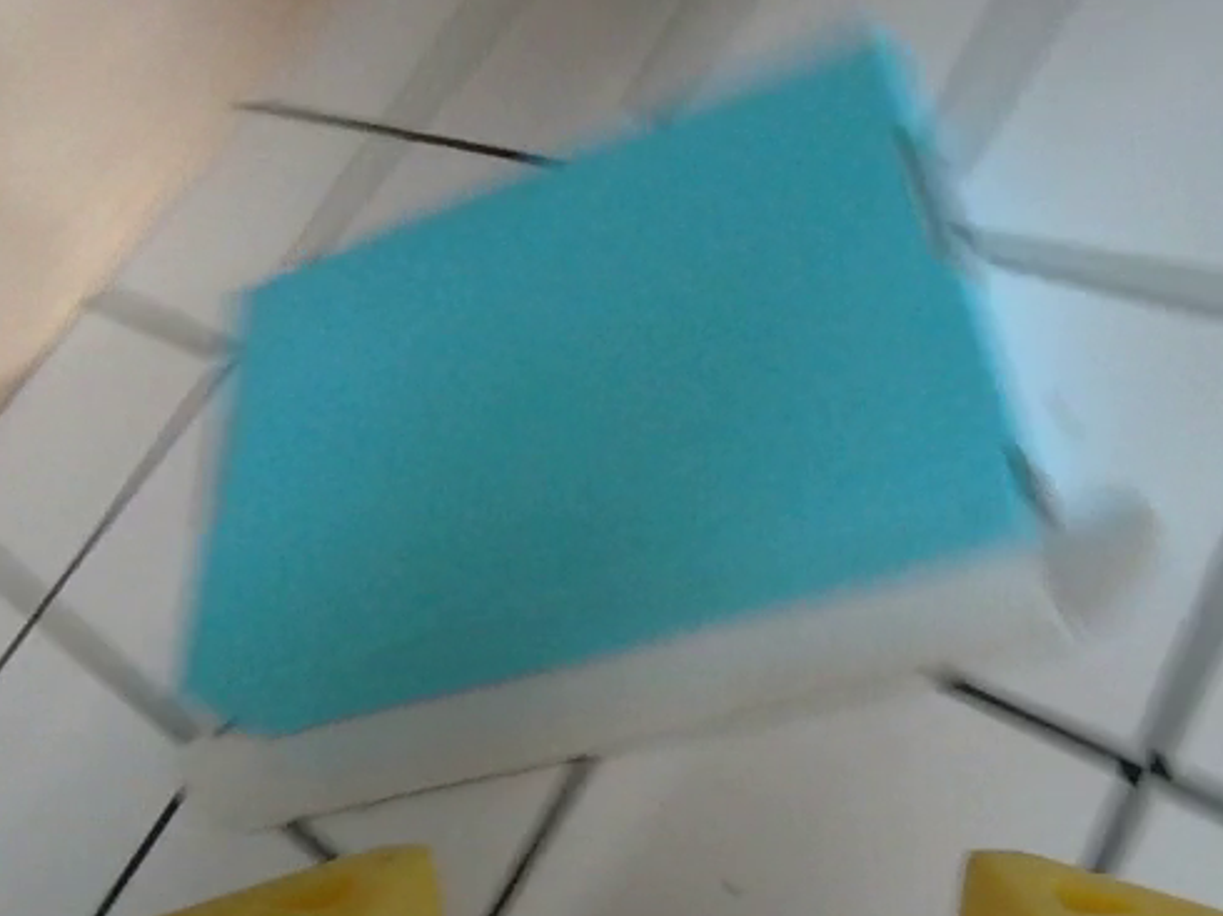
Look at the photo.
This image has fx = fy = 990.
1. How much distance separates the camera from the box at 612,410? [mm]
The camera is separated from the box at 612,410 by 219mm.
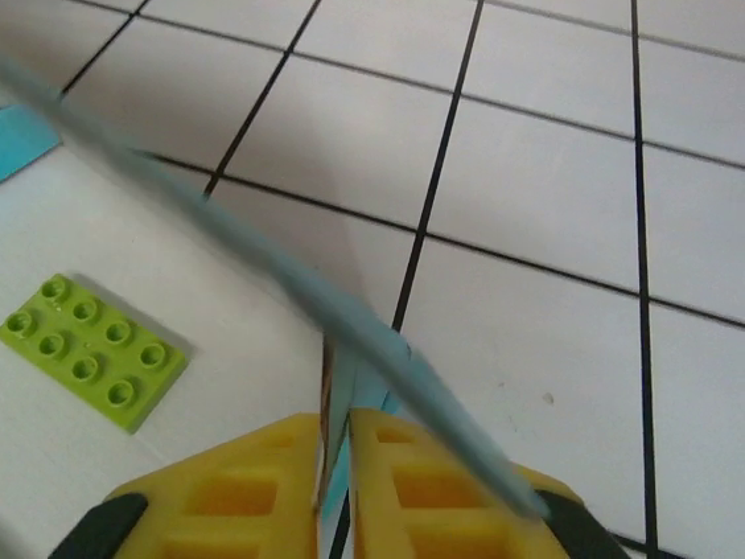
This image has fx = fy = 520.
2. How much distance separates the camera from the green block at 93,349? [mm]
The camera is separated from the green block at 93,349 by 187mm.
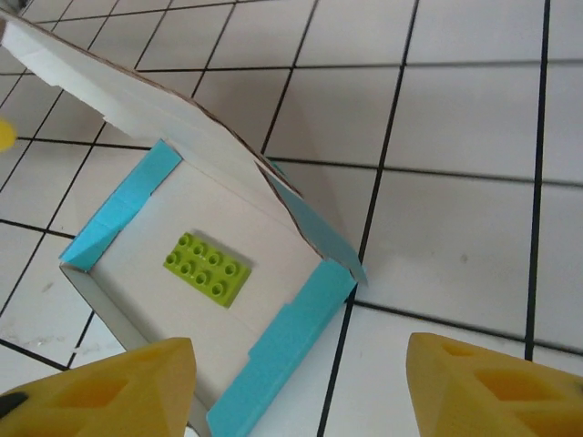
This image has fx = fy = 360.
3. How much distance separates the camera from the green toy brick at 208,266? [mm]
The camera is separated from the green toy brick at 208,266 by 262mm.
